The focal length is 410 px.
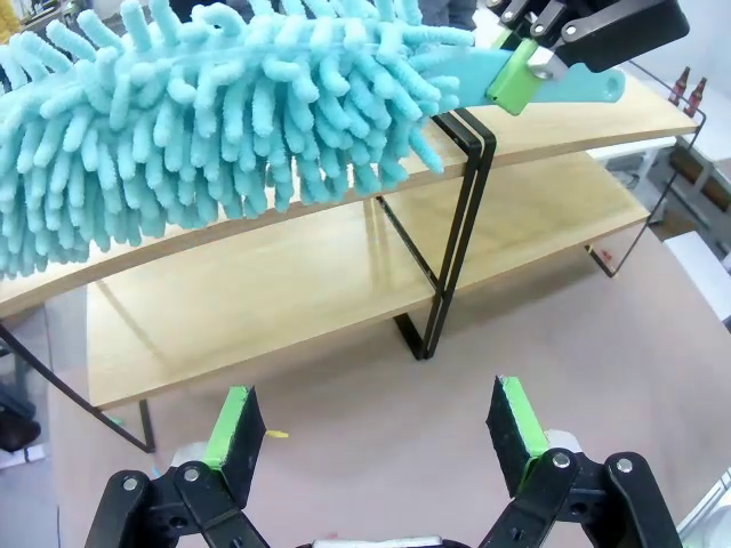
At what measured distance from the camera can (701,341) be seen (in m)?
0.59

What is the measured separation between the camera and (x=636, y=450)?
0.49m

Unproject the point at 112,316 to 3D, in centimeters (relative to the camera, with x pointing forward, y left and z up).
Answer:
(42.5, 29.8, -4.3)

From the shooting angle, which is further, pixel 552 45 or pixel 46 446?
pixel 46 446

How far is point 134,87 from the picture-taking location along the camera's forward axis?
11.0 cm

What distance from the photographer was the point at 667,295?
65.5cm

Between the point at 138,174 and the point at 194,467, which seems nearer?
the point at 194,467

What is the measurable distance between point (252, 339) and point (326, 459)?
0.639 feet

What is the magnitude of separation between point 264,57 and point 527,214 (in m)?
0.48

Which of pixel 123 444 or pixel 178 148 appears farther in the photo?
pixel 123 444

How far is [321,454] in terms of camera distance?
1.628 feet

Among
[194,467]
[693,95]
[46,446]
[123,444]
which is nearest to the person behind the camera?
[194,467]

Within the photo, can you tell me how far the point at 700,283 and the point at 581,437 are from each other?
3.778 ft

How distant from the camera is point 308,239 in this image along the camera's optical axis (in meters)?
0.50

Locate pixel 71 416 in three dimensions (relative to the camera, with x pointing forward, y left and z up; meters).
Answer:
(0.492, 0.446, -0.206)

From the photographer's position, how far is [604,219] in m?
0.53

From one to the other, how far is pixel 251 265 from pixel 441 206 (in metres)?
0.26

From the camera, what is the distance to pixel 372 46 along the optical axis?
5.26 inches

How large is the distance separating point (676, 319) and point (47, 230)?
2.852ft

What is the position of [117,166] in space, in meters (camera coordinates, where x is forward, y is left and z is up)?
(0.122, 0.086, 0.039)

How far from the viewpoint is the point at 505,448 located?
0.12 meters

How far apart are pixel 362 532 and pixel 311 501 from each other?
74mm

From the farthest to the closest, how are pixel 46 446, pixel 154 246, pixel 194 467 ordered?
pixel 46 446
pixel 154 246
pixel 194 467
